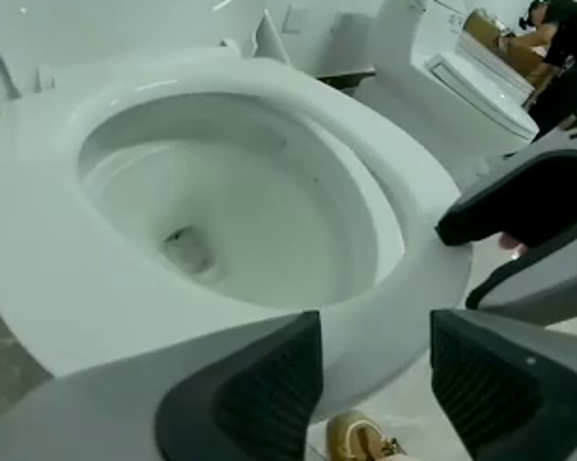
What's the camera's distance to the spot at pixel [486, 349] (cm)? 6.0 cm
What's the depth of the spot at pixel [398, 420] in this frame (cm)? 59.7 cm
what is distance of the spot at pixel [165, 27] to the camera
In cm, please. 31.4 cm
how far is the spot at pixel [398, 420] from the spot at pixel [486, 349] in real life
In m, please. 0.715 m
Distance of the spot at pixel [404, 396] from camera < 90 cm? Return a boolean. true
